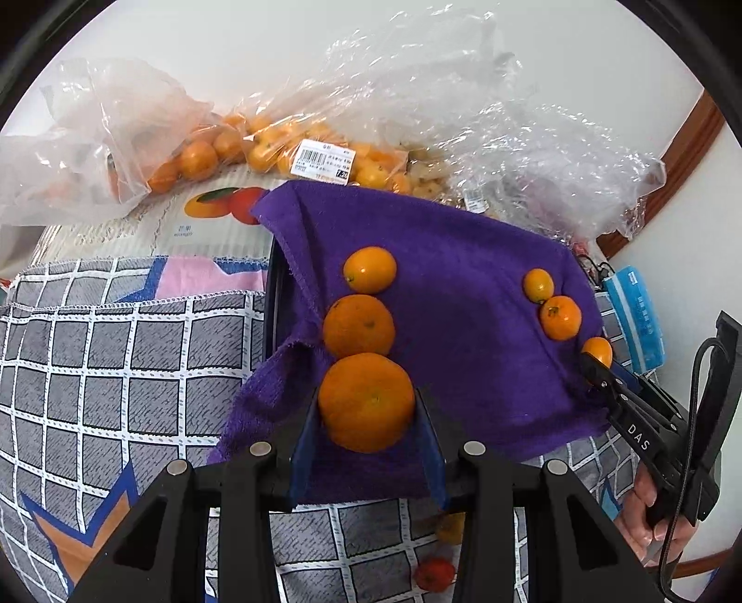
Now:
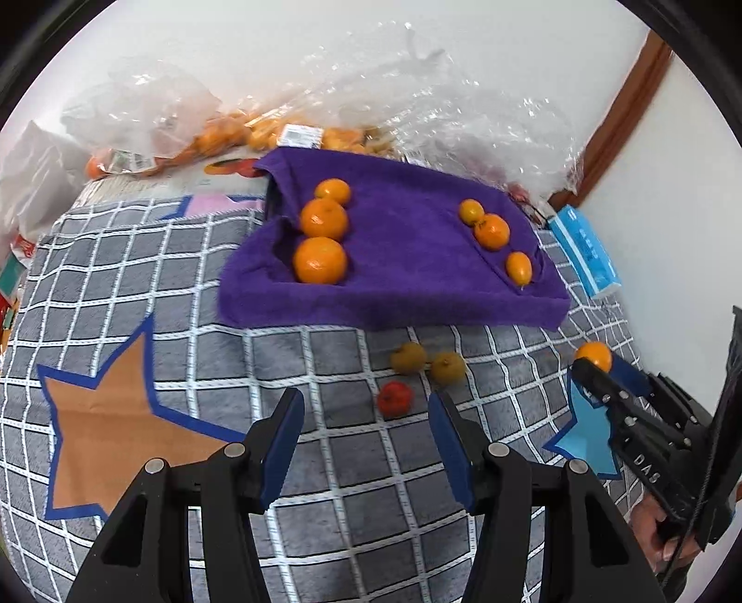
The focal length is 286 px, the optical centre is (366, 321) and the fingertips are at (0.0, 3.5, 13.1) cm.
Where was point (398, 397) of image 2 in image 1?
[441, 579]
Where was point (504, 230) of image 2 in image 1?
[576, 319]
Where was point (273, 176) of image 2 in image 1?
[279, 242]
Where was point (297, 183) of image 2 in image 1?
[316, 242]
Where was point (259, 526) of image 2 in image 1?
out of view
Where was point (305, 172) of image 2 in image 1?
[328, 223]
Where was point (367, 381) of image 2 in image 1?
[405, 552]
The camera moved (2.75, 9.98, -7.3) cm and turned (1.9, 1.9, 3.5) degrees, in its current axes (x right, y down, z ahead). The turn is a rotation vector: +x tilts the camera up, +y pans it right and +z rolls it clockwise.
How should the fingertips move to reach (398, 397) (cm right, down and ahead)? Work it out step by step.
In image 1: (441, 579)
Lens distortion: too large to triangulate
Depth by eye: about 17.6 cm
Right of the camera: about 2.1 cm
Down from the camera: about 4.8 cm
From the fingertips = (right, down, depth) - fingertips = (2.1, 4.8, 17.6) - (0.0, 3.5, 13.1) = (2.1, 1.3, 4.5) cm
Between the fingers? no
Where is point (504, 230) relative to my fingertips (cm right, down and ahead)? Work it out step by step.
In image 1: (576, 319)
Lens distortion: too large to triangulate
Depth by eye: about 29.0 cm
Right of the camera: about 15.9 cm
Down from the camera: about -10.6 cm
From the fingertips = (right, down, depth) - fingertips = (15.9, -10.6, 29.0) - (0.0, 3.5, 13.1) = (15.9, -14.1, 15.9) cm
Between the fingers? no
